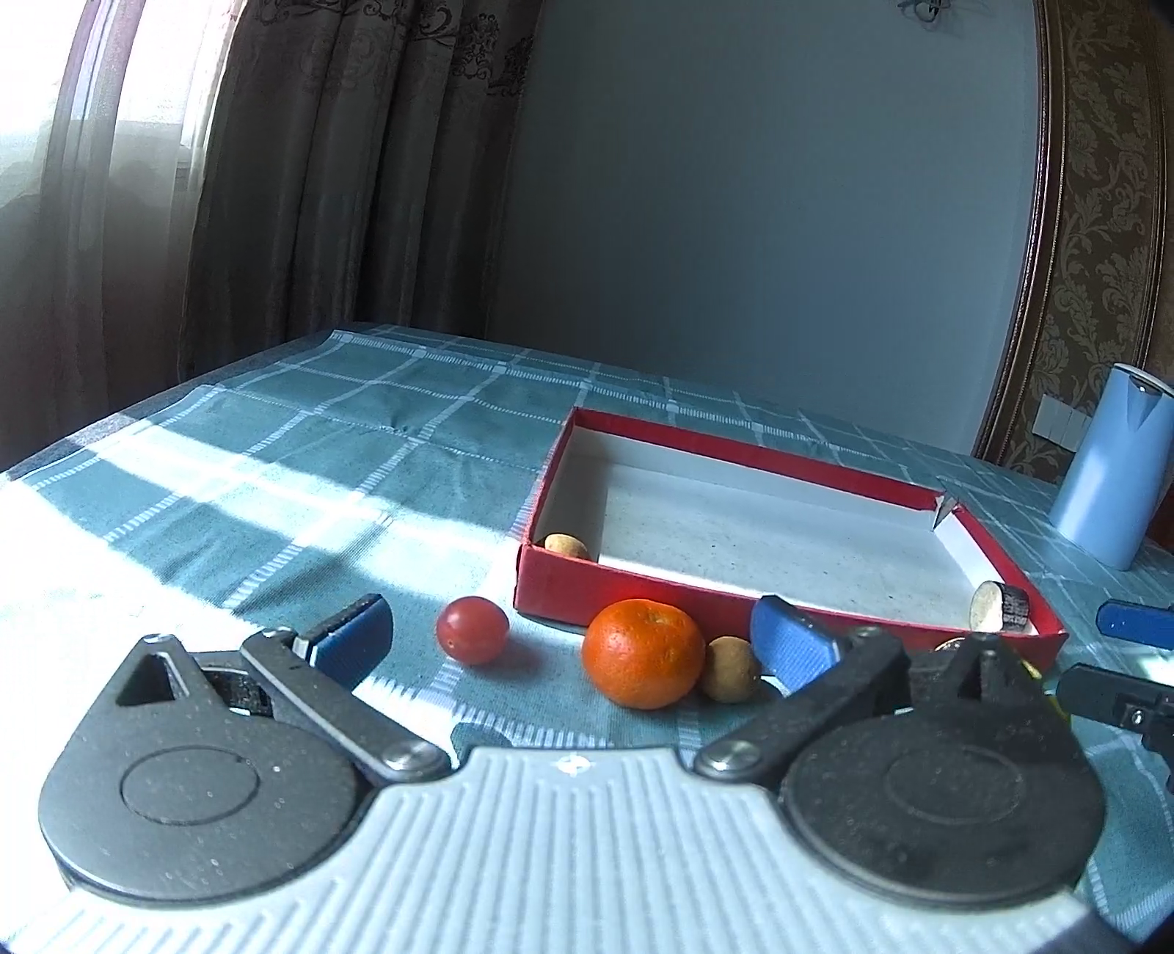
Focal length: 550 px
Tell me how far into the scene the red tomato at (472, 630) sits, measured from the camera. Answer: roughly 184 millimeters
Judging by the image, how wide do you think the red tomato at (472, 630) is? Answer: roughly 26 millimeters
distance camera the checked tablecloth at (294, 456) Answer: roughly 304 millimeters
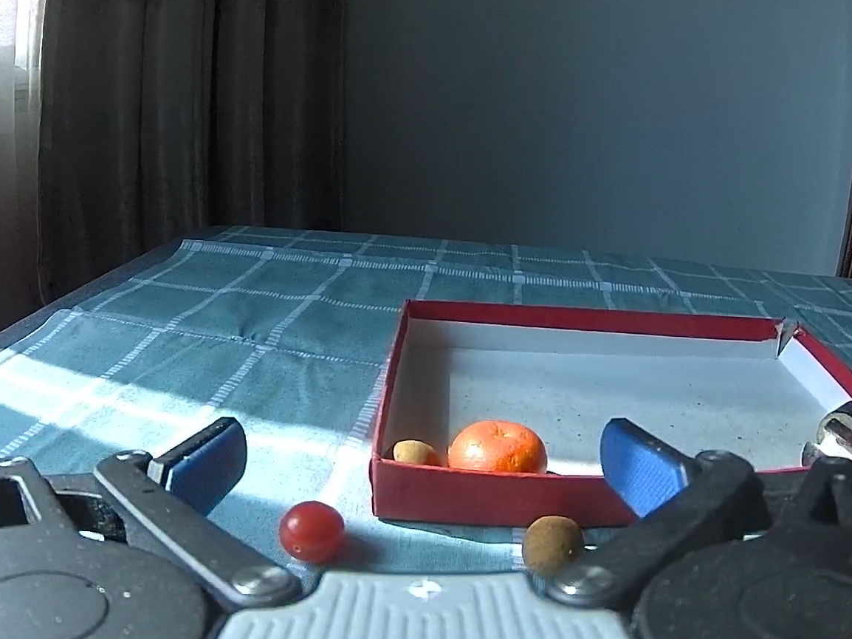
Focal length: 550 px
Tell me how far into the scene the mandarin at (497, 447) sits, measured from the camera. Answer: roughly 230 millimeters
distance camera the small brown longan-like fruit at (553, 545) Answer: roughly 191 millimeters
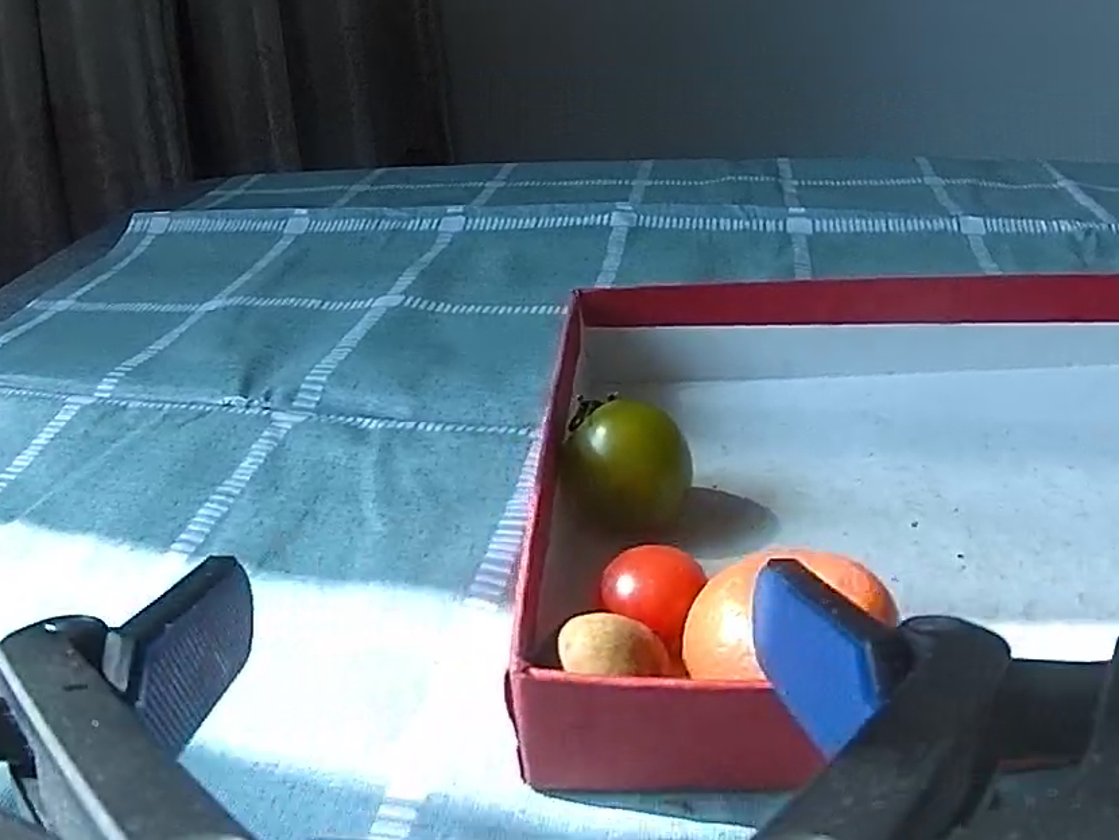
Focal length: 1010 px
Tell me how far into the scene the red cherry tomato at (650, 585) sits, measured from the camera. Answer: roughly 208 millimeters
distance camera the red tray at (934, 295) Answer: roughly 324 millimeters
